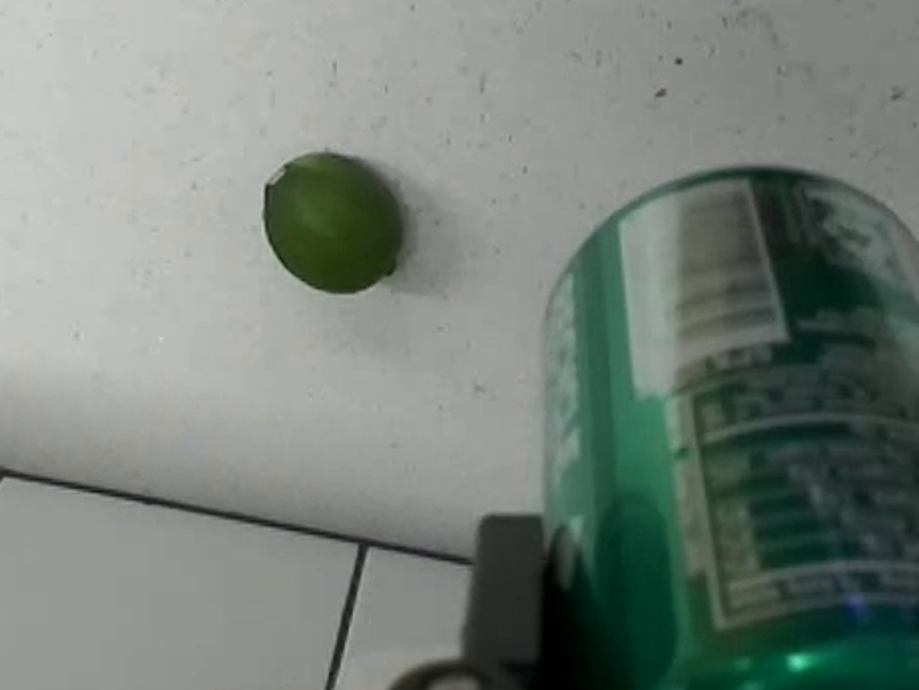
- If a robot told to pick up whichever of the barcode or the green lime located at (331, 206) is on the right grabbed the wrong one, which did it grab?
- The green lime.
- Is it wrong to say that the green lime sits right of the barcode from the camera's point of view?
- Yes.
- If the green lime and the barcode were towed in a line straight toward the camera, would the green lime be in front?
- No.
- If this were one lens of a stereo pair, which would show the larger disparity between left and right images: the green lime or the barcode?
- The barcode.
